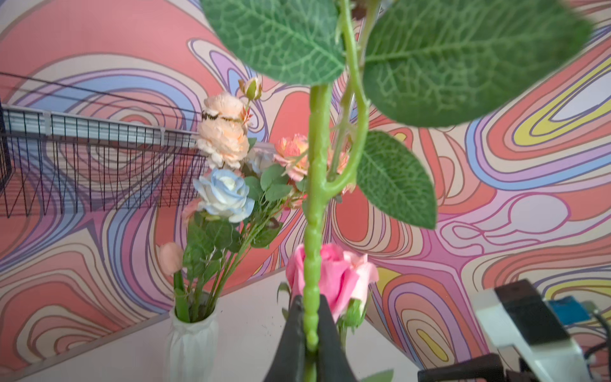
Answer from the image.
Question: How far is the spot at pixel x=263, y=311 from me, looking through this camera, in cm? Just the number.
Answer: 65.1

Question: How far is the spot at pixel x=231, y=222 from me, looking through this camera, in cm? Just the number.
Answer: 27.5

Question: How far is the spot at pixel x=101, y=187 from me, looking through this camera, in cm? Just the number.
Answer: 42.6

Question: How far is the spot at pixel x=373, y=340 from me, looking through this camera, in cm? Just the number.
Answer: 65.4

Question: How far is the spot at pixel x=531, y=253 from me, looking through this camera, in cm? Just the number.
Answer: 48.4

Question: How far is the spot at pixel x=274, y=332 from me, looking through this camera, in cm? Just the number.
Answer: 59.9

